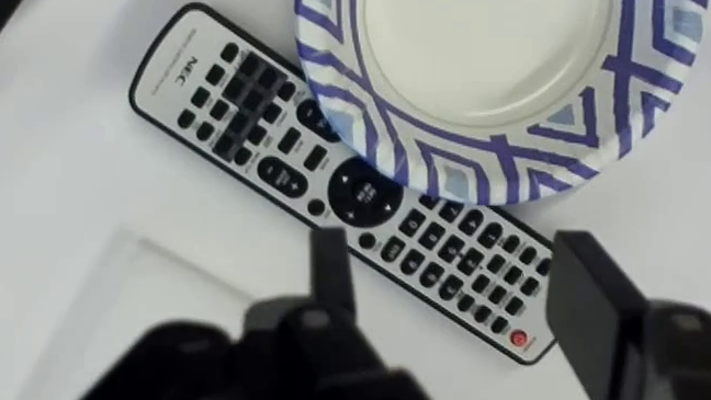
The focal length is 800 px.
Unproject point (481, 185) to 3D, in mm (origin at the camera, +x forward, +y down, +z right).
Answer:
(308, -5, 47)

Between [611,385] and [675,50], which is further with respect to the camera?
[675,50]

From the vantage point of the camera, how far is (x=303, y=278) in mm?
348

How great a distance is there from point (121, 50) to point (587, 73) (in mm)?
187

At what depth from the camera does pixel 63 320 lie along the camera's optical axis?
0.345m

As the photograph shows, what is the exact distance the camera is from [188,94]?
305mm

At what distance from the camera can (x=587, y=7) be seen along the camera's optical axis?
32.7 centimetres

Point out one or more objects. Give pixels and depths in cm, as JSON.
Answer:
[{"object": "remote control", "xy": [352, 190], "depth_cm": 32.0}, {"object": "blue-and-white patterned plate", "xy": [486, 0], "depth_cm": 32.3}]

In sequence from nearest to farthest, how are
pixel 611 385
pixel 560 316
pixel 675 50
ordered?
1. pixel 611 385
2. pixel 560 316
3. pixel 675 50

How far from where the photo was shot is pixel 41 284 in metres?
0.340

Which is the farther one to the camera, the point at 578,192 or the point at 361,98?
the point at 578,192

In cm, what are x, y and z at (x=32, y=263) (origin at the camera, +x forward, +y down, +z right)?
(33.7, 2.7, -13.9)

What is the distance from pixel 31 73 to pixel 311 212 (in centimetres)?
12.7

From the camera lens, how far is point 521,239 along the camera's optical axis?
1.086ft

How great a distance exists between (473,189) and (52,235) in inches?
6.95

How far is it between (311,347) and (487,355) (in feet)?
0.848

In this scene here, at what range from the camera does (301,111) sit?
12.19 inches

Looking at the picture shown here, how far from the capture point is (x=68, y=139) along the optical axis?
0.326 metres
